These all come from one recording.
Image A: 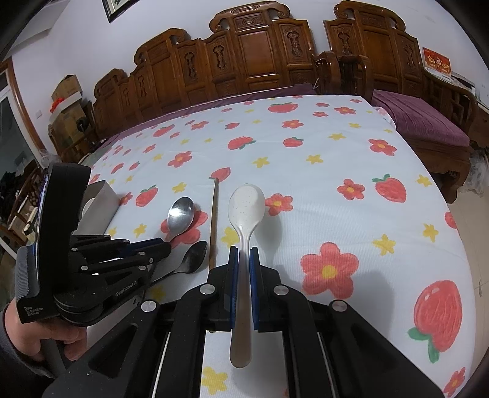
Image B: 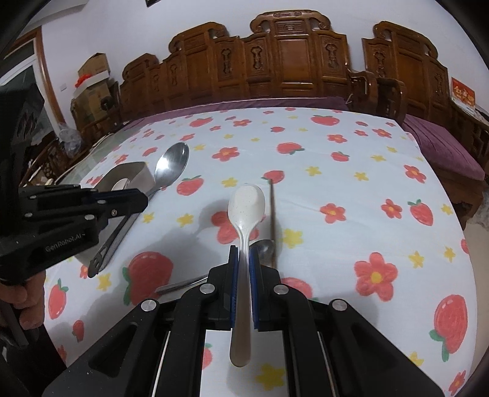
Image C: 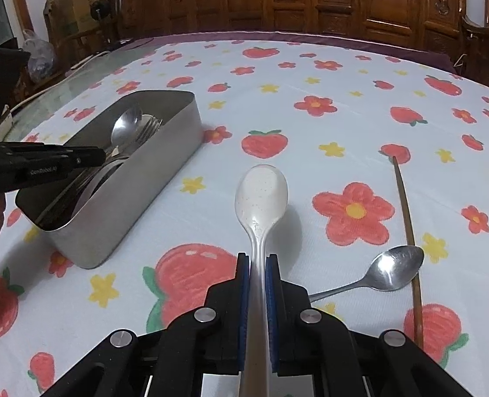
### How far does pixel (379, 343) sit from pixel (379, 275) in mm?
approx. 111mm

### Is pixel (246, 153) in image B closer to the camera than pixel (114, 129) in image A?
yes

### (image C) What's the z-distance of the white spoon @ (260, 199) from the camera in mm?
approx. 147mm

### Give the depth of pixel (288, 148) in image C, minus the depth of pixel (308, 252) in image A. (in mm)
105mm

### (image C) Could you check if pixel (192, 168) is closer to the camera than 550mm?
yes

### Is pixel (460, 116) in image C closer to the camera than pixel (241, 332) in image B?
no

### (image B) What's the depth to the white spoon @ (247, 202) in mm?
approx. 150mm

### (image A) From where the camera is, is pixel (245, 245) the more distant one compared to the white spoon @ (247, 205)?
no

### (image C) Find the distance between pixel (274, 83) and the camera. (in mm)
approx. 395mm

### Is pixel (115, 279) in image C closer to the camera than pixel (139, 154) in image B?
yes

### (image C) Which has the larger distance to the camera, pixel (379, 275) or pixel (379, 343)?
pixel (379, 275)

